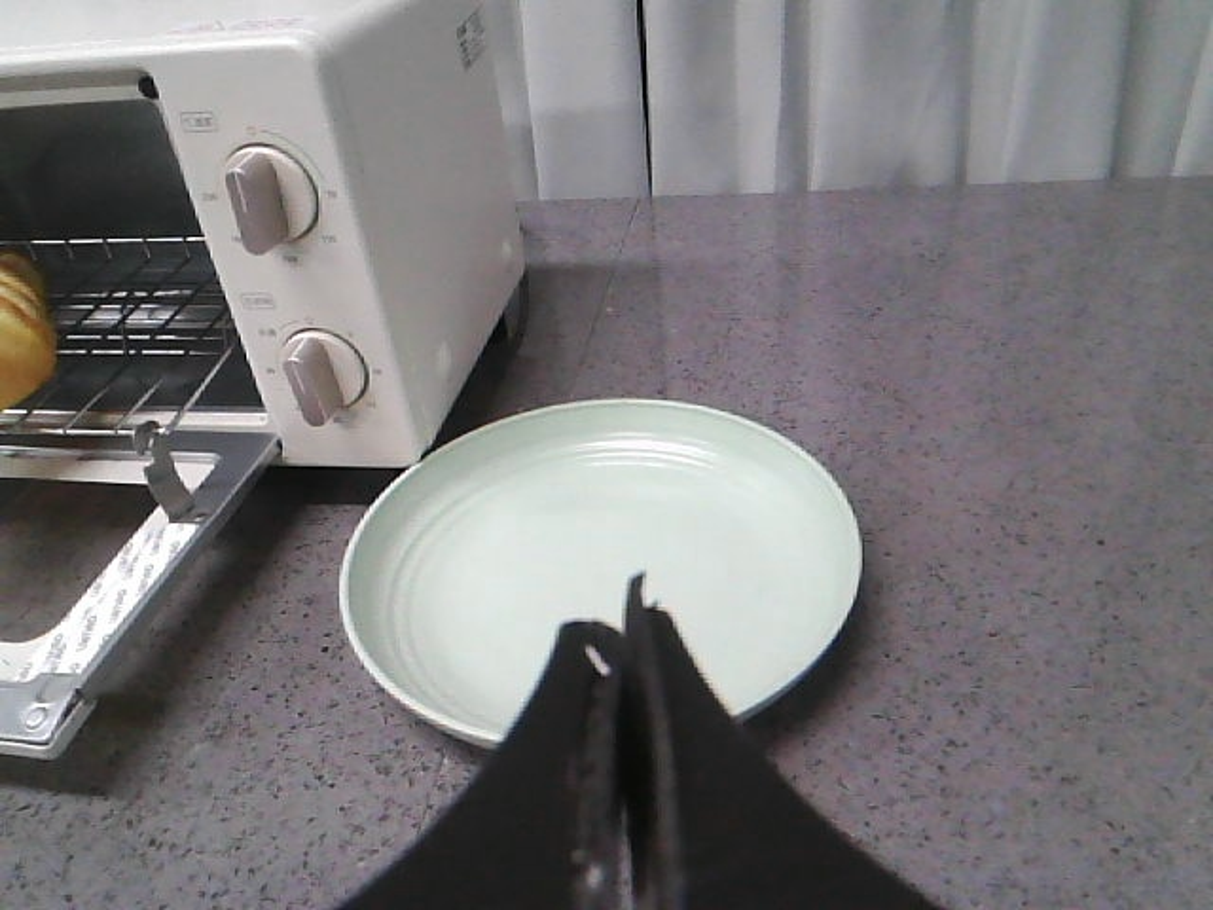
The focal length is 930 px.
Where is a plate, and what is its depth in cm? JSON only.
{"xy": [516, 535], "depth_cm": 39.8}
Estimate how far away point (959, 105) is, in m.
0.664
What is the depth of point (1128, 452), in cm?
41.7
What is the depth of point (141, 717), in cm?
34.0
